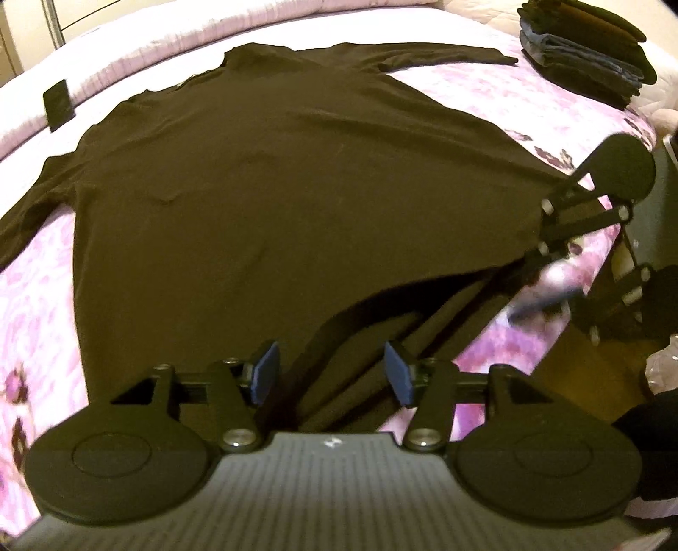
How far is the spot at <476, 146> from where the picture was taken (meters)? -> 0.321
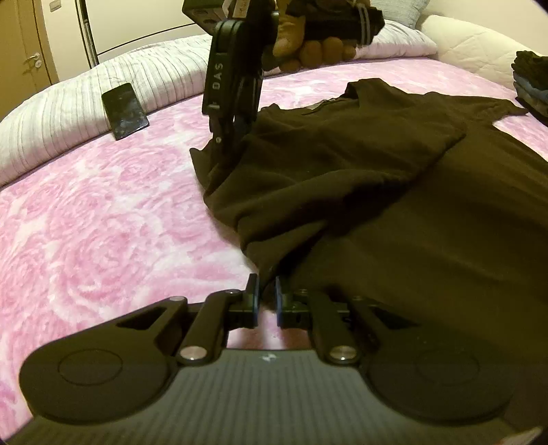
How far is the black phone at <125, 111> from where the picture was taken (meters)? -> 0.426
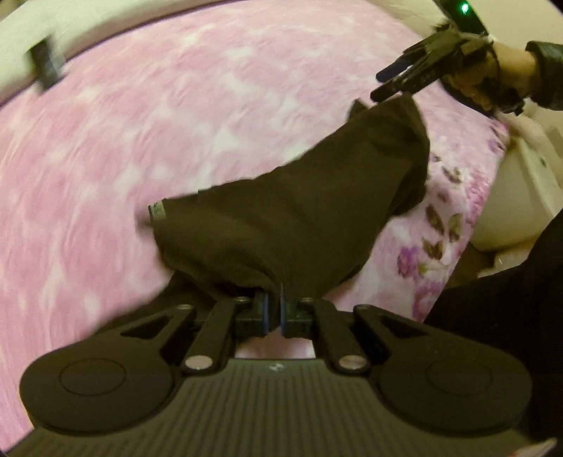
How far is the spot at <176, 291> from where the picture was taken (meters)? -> 0.288
